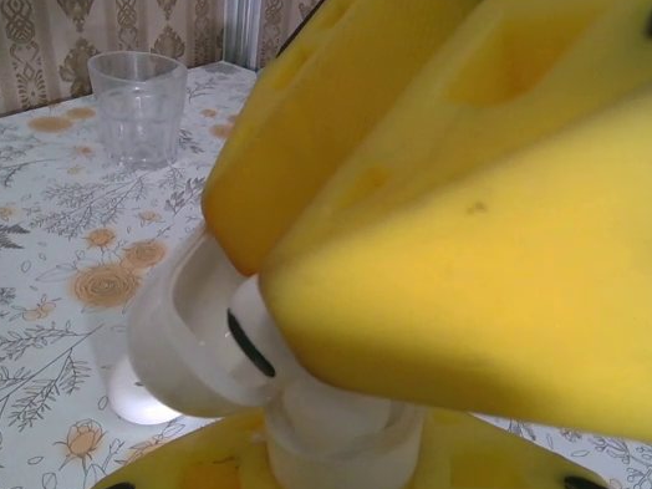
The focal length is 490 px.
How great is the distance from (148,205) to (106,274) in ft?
0.308

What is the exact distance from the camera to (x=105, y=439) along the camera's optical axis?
248 millimetres

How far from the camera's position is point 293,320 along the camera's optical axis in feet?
0.135

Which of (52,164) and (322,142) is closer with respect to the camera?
(322,142)

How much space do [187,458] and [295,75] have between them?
2.20 inches

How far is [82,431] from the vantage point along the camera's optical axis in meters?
0.250

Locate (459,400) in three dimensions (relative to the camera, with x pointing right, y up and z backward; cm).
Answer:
(1.1, -1.3, -4.0)

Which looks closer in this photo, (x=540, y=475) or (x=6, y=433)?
(x=540, y=475)

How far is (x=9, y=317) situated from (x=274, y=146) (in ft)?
1.003

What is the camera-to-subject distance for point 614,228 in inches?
1.14

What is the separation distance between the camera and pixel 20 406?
256 millimetres

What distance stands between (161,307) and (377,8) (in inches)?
1.75

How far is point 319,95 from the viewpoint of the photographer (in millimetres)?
63

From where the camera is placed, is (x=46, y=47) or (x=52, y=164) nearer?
(x=52, y=164)

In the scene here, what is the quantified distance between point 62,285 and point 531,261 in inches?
14.01

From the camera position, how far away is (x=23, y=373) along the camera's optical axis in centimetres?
27.1

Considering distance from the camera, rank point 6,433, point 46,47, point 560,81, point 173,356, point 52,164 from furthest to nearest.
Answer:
1. point 46,47
2. point 52,164
3. point 6,433
4. point 173,356
5. point 560,81

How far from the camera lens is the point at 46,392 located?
0.866ft

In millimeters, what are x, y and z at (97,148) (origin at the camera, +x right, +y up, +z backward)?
(-228, 96, -488)

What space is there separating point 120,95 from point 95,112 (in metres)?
0.160

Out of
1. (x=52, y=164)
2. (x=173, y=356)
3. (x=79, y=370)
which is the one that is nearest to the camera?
(x=173, y=356)

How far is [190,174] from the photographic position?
18.74 inches

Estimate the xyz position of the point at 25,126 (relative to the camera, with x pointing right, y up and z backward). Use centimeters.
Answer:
(-30.7, 12.1, -50.0)
